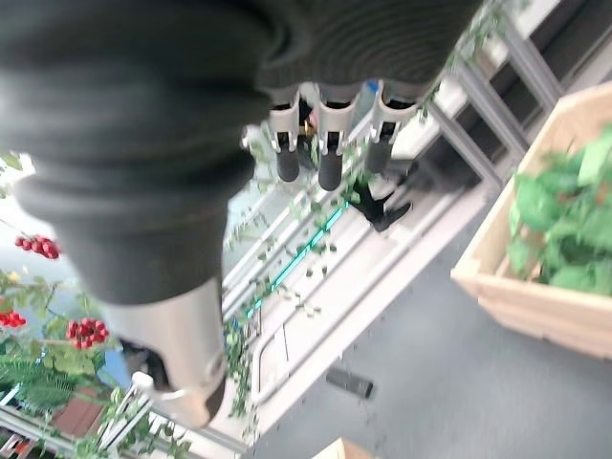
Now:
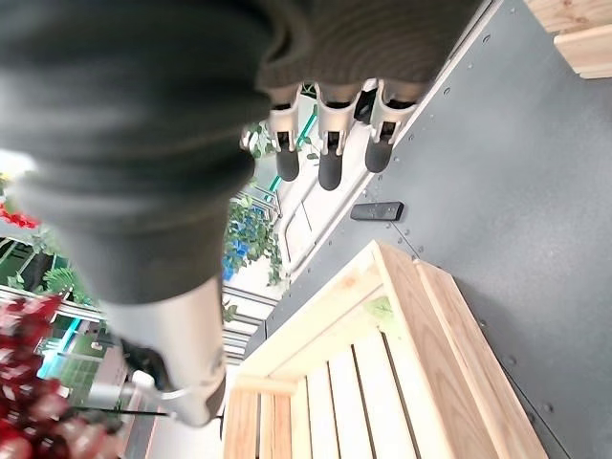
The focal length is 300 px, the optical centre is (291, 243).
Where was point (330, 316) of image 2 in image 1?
out of view
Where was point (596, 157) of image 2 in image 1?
[520, 397]
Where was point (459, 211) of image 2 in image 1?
[419, 410]
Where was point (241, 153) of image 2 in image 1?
on the gripper
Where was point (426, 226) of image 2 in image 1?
[391, 415]
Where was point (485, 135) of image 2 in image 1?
[440, 342]
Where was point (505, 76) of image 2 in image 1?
[455, 295]
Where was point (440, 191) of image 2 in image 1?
[404, 383]
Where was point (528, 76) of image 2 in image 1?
[471, 304]
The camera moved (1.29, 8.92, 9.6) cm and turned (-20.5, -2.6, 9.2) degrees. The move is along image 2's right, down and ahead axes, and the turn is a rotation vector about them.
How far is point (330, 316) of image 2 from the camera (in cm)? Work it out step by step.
In image 1: out of view, so can't triangulate
Estimated depth ≈ 42.5 cm
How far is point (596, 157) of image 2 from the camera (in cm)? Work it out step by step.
In image 1: (520, 397)
Lens distortion: small
With the camera's turn undone = (520, 397) rotated by (20.5, 2.6, -9.2) degrees = (533, 246)
Shift in y = 246 − 157 = 89 px
Pixels from centre = 246 − 243 = 3 px
Depth = (focal length × move down − pixels from centre × move ahead) / shift = (300 × 8.92 − 3 × 9.6) / 89 = (2676 − 28.8) / 89 = 2647.2 / 89 = 29.7 cm
